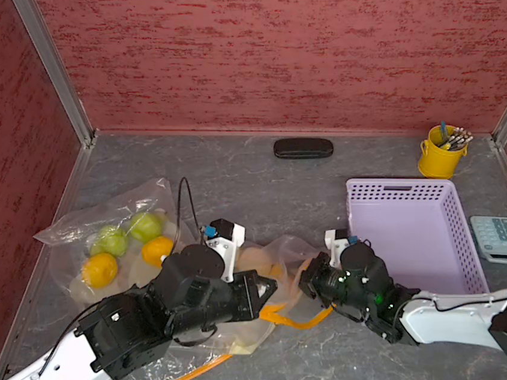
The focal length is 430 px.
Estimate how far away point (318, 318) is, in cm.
80.0
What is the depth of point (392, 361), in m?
0.848
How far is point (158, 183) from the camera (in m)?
1.037
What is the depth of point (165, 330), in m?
0.514
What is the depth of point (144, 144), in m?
1.205
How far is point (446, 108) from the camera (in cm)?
118.6
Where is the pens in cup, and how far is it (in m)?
(452, 138), 0.997 m
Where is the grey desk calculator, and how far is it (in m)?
(501, 240), 1.000 m
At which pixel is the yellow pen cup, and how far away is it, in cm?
(440, 155), 107.5 cm
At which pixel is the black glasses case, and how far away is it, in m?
(290, 146), 1.185 m
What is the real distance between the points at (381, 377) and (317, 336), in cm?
14.1
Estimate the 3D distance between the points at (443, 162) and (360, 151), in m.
0.218
